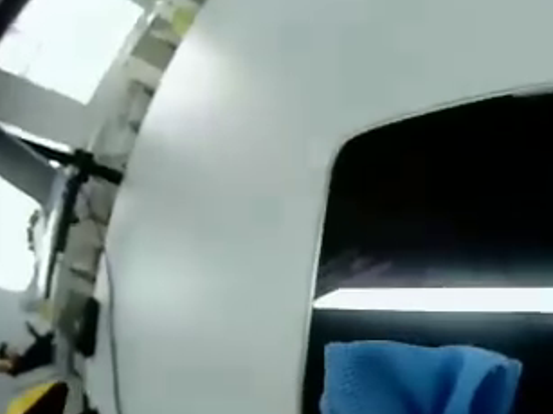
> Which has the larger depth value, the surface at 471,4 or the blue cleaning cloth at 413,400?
the surface at 471,4
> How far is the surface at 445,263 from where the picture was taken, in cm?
13.0 cm
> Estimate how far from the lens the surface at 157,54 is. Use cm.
436.6 cm
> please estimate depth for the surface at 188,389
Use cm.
26.2 cm
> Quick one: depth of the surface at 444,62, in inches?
7.0 in
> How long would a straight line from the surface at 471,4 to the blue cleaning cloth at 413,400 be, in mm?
209 mm
